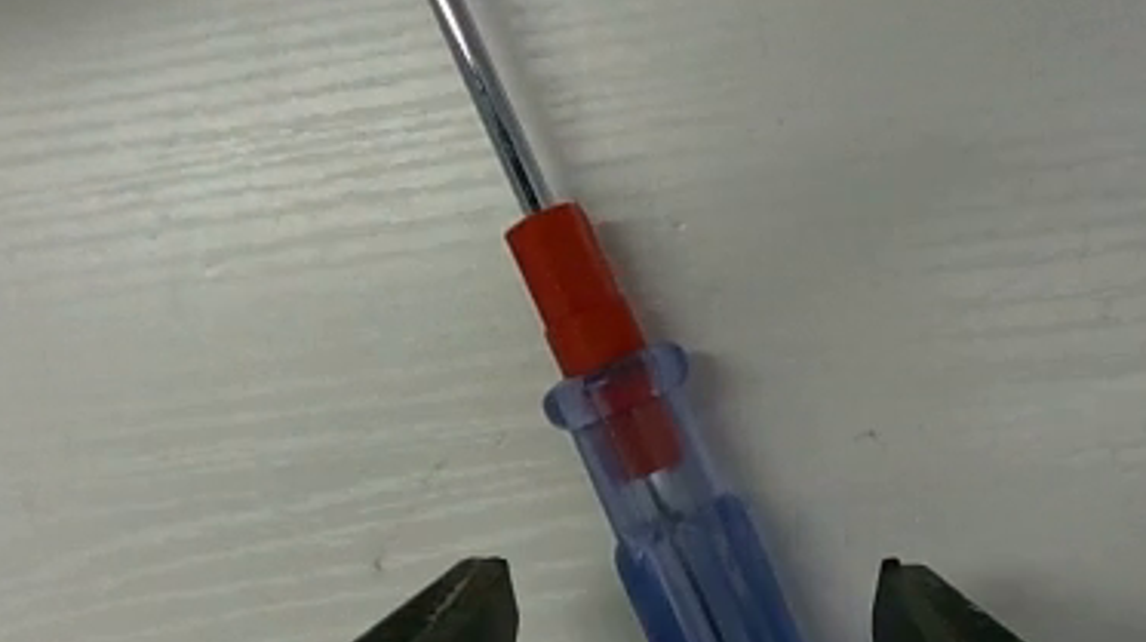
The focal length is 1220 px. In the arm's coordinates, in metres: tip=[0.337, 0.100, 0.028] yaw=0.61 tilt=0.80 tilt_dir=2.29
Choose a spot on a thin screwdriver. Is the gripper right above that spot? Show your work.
Thin screwdriver: at (692, 563)
Going straight down, the gripper lands at: (699, 568)
Gap right in the picture ≈ -0.002 m
Gap up in the picture ≈ 0.001 m
Picture right, in the arm's axes = (cos(yaw), sin(yaw)) = (cos(0.61), sin(0.61)) = (0.820, 0.573)
Picture up, in the arm's axes = (-sin(yaw), cos(yaw)) = (-0.573, 0.820)
Move = gap right * picture right + gap up * picture up = -0.002 * (0.820, 0.573) + 0.001 * (-0.573, 0.820) = (-0.002, 0.000) m
Target = tip + move = (0.337, 0.100) + (-0.002, 0.000) = (0.335, 0.100) m
Distance to move = sqrt((-0.002)^2 + 0.000^2) = 0.002 m
Lined up (within 0.02 m)? 0.002 < 0.02, so yes
